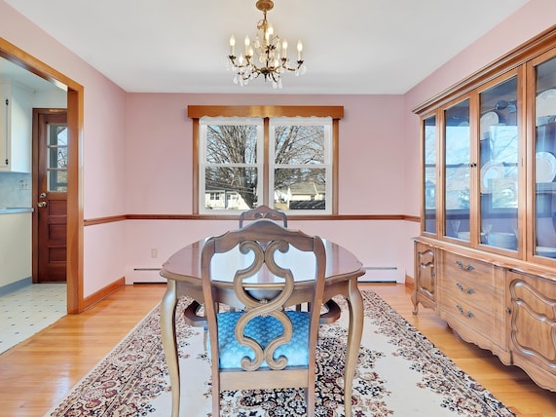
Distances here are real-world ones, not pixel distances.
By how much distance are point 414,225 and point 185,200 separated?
9.02ft

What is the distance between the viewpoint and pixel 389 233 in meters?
4.32

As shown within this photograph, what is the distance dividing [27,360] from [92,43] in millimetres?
2499

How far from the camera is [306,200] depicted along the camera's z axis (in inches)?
171

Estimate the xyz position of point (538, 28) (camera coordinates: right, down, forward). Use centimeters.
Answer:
(170, -117, 227)

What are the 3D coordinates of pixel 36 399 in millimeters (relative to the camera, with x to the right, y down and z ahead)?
(-1272, 1007, 1744)

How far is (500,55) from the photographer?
8.58 ft

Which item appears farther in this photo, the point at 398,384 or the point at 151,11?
the point at 151,11

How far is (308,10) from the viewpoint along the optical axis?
2.38 m

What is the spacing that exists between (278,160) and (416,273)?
2.10 metres

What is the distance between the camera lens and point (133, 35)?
271 centimetres

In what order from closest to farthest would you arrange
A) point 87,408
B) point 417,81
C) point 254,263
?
point 254,263, point 87,408, point 417,81

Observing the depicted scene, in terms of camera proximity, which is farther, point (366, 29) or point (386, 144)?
point (386, 144)

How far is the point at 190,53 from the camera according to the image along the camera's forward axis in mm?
3059

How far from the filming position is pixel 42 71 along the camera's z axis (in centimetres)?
259

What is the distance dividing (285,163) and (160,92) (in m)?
1.78

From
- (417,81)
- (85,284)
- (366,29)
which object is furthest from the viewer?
(417,81)

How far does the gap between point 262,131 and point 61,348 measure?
3031 millimetres

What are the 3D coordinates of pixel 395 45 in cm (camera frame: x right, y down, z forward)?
(101, -140, 296)

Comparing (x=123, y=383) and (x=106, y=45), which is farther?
(x=106, y=45)

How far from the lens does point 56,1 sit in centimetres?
222

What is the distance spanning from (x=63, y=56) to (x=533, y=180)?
11.7 ft

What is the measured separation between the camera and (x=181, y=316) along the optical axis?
2998mm
